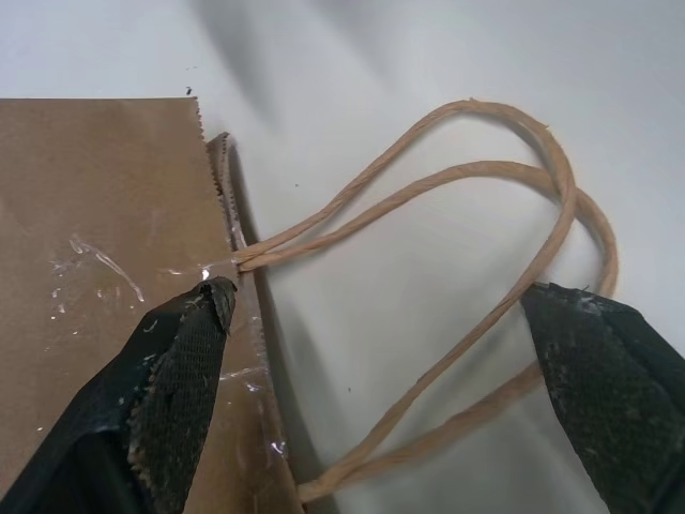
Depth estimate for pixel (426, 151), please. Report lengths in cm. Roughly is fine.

~13 centimetres.

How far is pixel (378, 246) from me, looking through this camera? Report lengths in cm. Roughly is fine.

~12 centimetres.

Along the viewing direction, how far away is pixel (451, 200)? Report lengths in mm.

~119 millimetres.

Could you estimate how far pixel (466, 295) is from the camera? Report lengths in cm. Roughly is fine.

~11 centimetres.

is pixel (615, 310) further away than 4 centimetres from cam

Yes.

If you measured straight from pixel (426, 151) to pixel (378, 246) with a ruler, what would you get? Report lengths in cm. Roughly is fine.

~3 centimetres.

